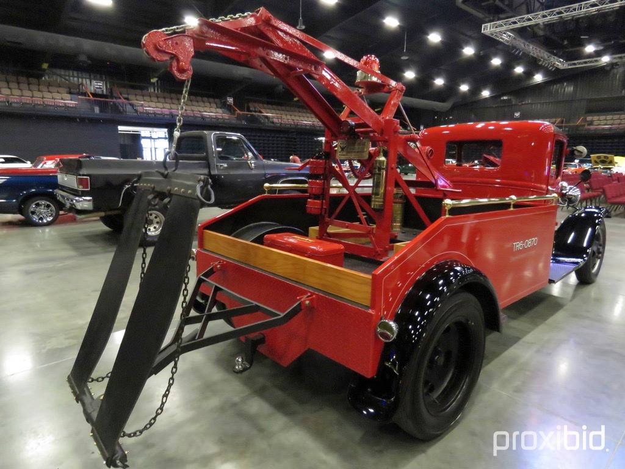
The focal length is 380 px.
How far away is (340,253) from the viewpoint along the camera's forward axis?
90.0 inches

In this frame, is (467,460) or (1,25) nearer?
(467,460)

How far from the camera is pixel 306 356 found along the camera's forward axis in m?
2.90

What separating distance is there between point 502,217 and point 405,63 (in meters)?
23.1

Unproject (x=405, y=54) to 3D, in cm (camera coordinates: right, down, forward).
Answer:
(505, -976, 2084)

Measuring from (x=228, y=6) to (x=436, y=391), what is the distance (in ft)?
47.3

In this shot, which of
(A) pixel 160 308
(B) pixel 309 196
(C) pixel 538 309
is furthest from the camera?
(C) pixel 538 309

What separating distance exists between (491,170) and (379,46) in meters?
17.9

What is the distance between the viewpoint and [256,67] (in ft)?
8.09

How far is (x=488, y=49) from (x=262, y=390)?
84.0ft

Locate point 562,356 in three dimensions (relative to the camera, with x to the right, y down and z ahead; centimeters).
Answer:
(194, 95, 298)

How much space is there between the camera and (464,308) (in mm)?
2111

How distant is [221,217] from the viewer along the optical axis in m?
2.94

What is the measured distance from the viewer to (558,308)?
13.2 ft

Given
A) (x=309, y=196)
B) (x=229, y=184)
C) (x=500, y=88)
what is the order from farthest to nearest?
1. (x=500, y=88)
2. (x=229, y=184)
3. (x=309, y=196)

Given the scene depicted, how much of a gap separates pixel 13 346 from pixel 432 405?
3.16 m

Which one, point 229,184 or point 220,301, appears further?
point 229,184

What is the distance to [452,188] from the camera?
371cm

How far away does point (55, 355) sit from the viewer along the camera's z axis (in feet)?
9.52

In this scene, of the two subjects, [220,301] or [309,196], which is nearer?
[220,301]

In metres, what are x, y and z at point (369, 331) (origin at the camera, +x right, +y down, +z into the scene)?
(0.26, 0.44, 1.74)

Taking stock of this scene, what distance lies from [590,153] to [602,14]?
946 cm

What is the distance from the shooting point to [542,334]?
11.0 feet
